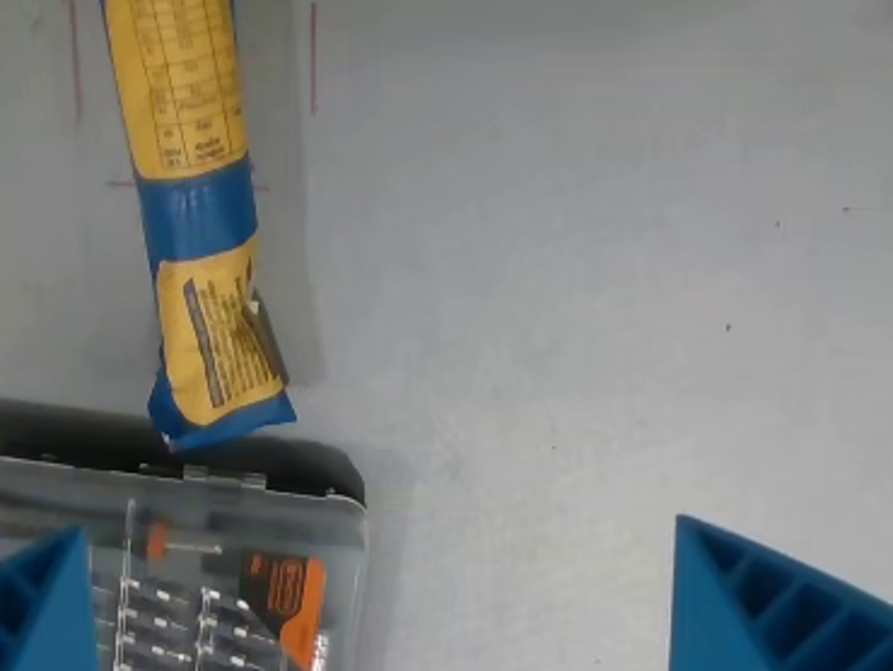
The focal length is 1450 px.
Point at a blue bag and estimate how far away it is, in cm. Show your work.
Pixel: (189, 165)
Opposite edges: (137, 199), (252, 184)
Span in the image = sqrt((252 - 137)^2 + (199 - 184)^2) = 116 px
Physical span ≈ 3.1 cm
Depth = focal length * physical span / span in the image = 1450 * 3.1 / 116 = 38.8 cm
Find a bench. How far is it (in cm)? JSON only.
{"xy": [701, 261], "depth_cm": 43.1}
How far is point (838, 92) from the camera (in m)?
0.41
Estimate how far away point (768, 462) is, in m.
0.46
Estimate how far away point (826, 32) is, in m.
0.40
